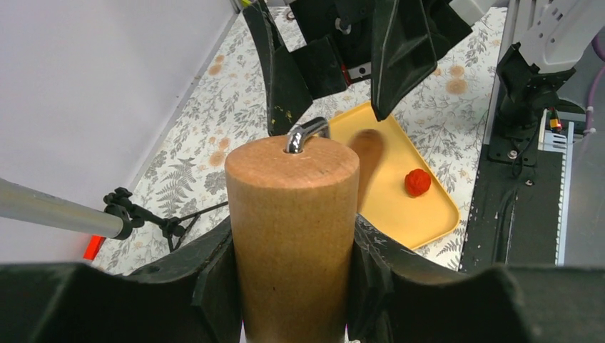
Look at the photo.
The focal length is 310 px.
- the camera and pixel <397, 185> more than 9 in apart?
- Yes.
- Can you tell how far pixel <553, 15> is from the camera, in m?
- Pixel <553, 15> sits about 0.38 m away.
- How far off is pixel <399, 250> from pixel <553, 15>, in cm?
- Just about 46 cm.
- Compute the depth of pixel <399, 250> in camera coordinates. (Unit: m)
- Looks like 0.09 m.
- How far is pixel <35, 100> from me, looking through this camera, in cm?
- I'd estimate 54 cm.
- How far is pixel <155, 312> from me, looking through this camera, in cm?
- 5 cm, roughly.
